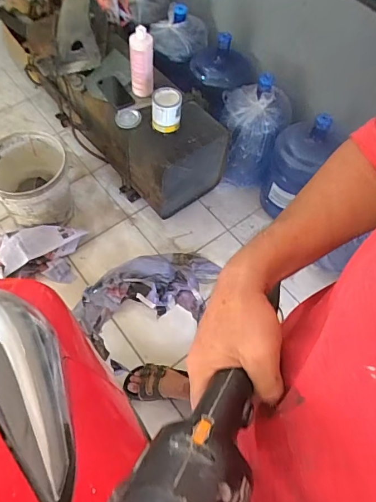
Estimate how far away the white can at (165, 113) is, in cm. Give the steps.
Endpoints: (167, 87), (165, 134)
Real span ≈ 16.6 cm
Apparent span = √((167 − 165)² + (134 − 87)²) = 47 px
Focal length ≈ 400 px
Depth = focal length × real span ÷ apparent span = 400 × 16.6 ÷ 47 = 141.3 cm
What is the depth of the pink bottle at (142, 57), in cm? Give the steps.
Endpoints: (140, 24), (141, 97)
Real span ≈ 26.5 cm
Apparent span = √((141 − 140)² + (97 − 24)²) = 73 px
Depth = focal length × real span ÷ apparent span = 400 × 26.5 ÷ 73 = 145.2 cm
